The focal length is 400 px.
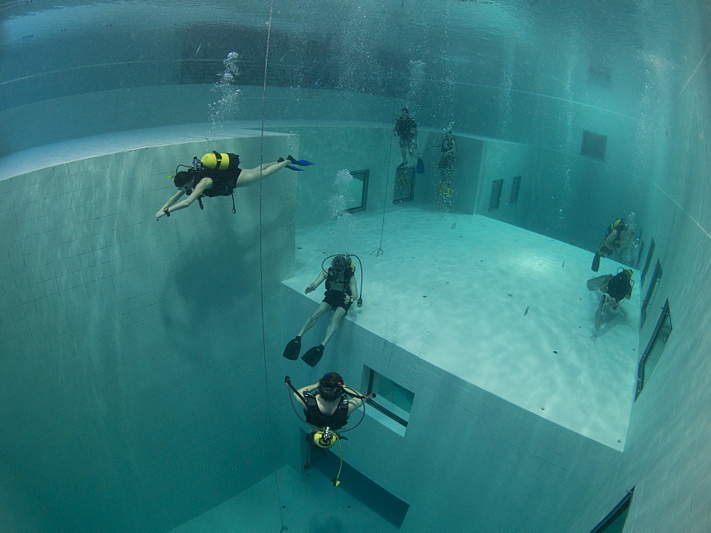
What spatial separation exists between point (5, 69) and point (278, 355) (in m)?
4.55

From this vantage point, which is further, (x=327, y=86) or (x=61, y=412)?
(x=327, y=86)

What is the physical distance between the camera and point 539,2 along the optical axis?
24.8 feet

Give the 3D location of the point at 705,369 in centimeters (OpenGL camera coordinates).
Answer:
(165, -49, -189)

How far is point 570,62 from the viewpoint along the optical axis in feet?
34.1

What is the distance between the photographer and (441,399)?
4.32m

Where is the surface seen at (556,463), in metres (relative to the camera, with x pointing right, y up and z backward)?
(1.84, -1.80, -3.64)

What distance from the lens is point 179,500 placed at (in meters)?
5.52

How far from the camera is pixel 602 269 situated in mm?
7576

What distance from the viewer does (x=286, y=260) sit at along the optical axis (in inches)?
226

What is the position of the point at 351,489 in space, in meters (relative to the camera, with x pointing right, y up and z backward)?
(-0.07, -3.56, -6.32)

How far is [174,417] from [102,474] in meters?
0.93

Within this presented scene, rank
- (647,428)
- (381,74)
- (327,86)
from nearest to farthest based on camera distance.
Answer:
1. (647,428)
2. (327,86)
3. (381,74)

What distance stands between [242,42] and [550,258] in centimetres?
690

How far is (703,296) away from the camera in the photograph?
238 centimetres

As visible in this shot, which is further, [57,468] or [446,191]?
[446,191]

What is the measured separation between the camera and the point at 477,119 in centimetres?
1362

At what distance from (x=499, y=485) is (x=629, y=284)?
313 centimetres

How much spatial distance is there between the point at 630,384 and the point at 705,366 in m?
2.72

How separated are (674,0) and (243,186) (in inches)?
241

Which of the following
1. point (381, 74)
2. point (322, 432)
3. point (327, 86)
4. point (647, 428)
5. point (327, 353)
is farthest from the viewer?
point (381, 74)

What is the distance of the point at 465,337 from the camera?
15.9ft

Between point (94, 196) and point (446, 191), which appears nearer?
point (94, 196)
